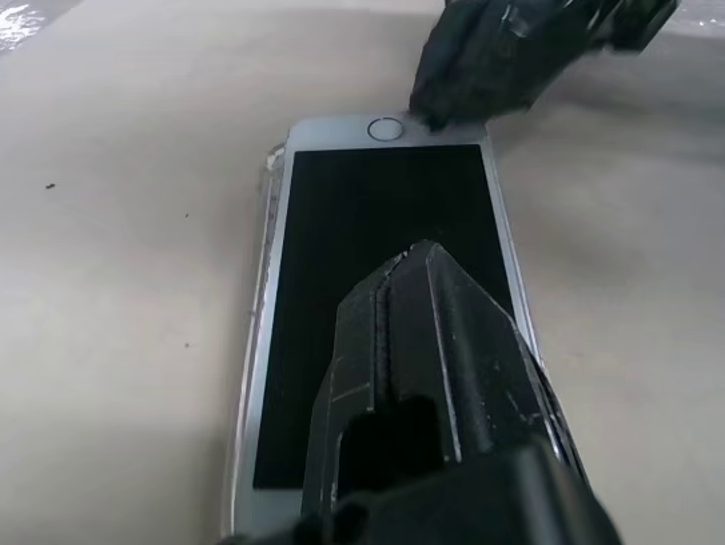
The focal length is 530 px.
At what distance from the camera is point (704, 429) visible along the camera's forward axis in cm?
10.4

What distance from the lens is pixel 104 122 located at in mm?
180

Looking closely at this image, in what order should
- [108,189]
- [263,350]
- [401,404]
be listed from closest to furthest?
[401,404] → [263,350] → [108,189]

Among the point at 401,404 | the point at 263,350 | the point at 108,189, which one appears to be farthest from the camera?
the point at 108,189

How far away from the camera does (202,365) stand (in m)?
0.12

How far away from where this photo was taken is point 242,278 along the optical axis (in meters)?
0.13

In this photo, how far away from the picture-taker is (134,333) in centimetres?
12.3

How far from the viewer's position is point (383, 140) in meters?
0.15

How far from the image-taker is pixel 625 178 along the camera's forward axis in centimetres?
15.3

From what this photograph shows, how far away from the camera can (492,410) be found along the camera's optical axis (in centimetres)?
5.8

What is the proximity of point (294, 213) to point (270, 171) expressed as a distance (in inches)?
1.32

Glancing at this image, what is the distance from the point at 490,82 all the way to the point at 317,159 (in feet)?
0.17

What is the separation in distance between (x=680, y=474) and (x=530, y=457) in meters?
0.07

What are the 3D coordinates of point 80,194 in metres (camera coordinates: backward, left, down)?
(-0.156, 0.084, -0.023)

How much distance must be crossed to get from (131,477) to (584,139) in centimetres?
15.4

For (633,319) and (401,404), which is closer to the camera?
(401,404)

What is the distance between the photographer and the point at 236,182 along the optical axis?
158mm

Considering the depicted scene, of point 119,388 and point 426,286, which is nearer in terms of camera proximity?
point 426,286

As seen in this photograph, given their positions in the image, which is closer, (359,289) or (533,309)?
(359,289)

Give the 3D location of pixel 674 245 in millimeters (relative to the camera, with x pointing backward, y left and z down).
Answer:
(-136, -82, -7)

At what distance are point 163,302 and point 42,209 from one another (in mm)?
56

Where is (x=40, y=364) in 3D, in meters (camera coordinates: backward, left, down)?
(-0.119, 0.073, 0.021)

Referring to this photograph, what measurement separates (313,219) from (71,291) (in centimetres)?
6.3
